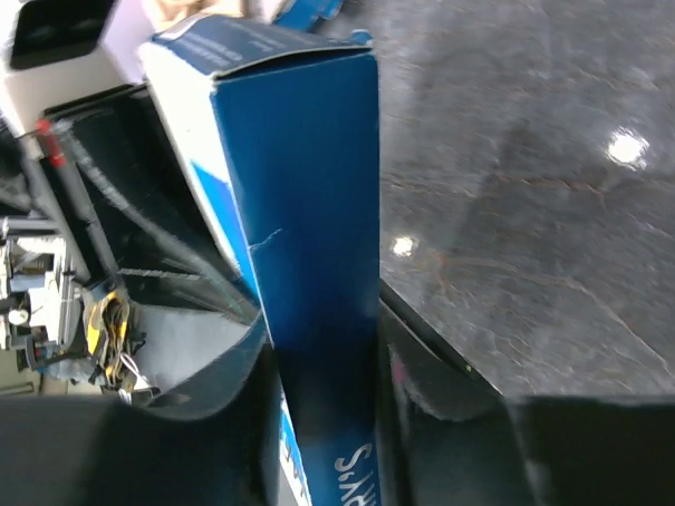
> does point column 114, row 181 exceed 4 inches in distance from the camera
yes
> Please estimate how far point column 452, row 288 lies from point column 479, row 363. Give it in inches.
1.8 inches
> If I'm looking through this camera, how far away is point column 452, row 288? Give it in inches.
10.3 inches
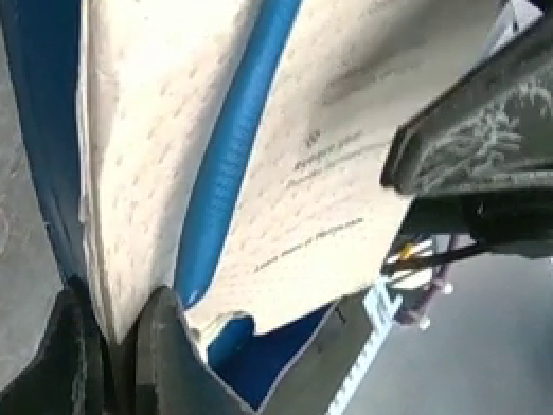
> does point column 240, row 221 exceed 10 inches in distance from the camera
no
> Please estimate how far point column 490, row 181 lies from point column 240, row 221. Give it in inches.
1.7 inches
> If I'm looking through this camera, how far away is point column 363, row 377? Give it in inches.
21.7 inches
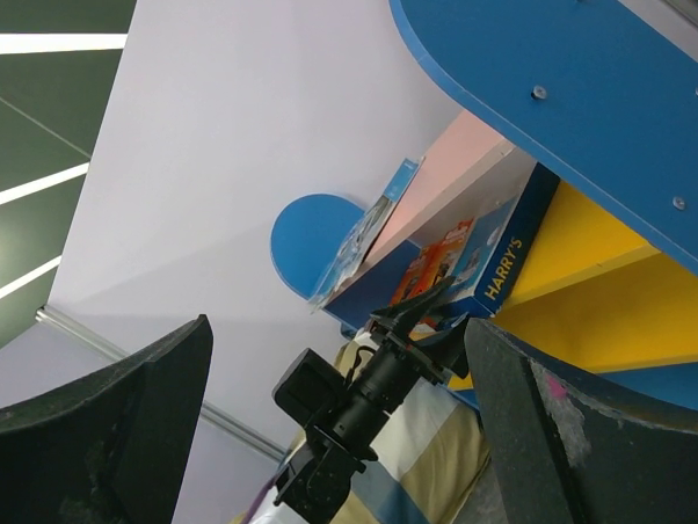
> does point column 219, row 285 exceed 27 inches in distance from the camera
yes
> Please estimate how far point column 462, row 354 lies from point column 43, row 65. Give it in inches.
104.4 inches
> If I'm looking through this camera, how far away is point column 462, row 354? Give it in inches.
18.7 inches
